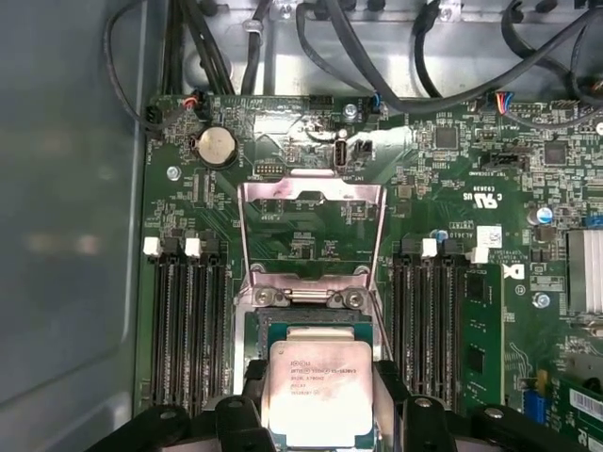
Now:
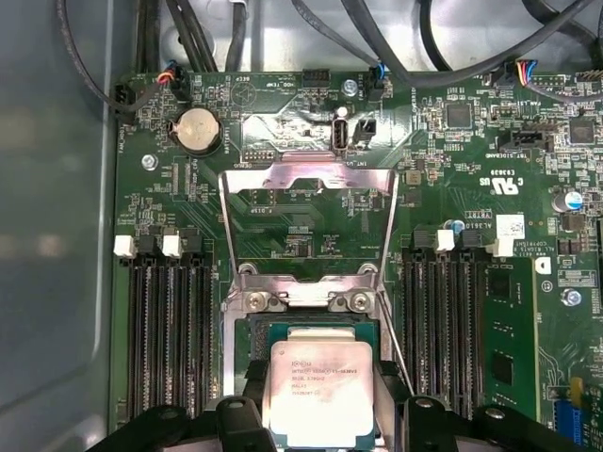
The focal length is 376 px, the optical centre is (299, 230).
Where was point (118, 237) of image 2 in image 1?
[147, 239]
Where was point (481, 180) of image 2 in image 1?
[465, 195]
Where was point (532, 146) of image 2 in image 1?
[510, 166]
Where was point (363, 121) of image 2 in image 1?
[360, 142]
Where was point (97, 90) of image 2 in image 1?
[132, 112]
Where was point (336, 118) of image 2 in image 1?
[337, 138]
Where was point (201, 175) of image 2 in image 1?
[218, 185]
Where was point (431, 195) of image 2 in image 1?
[420, 207]
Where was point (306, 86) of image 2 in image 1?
[312, 108]
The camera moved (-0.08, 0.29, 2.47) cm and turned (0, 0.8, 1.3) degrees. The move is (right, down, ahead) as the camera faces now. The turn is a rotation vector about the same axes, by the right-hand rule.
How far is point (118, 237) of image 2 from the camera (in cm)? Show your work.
Same point in image 1: (147, 239)
Lens distortion: small
Without the rotation = (147, 239) rotated by (0, -0.8, -1.3) degrees = (141, 243)
Disparity in x = 141 − 118 = 23 px
Pixels from centre = 141 − 299 = -158 px
Depth = (focal length × move right − pixels from centre × move ahead) ÷ disparity = (376 × (-0.08) − (-158) × 2.47) ÷ 23 = (-30.08 − (-390.26)) ÷ 23 = 360.18 ÷ 23 = 15.7 cm
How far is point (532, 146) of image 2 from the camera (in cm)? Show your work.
Same point in image 1: (510, 166)
Lens distortion: small
Without the rotation = (510, 166) rotated by (0, -0.8, -1.3) degrees = (502, 162)
Disparity in x = 502 − 532 = -30 px
Pixels from centre = 502 − 299 = 203 px
Depth = (focal length × move right − pixels from centre × move ahead) ÷ disparity = (376 × (-0.08) − 203 × 2.47) ÷ (-30) = (-30.08 − 501.41) ÷ (-30) = -531.49 ÷ (-30) = 17.7 cm
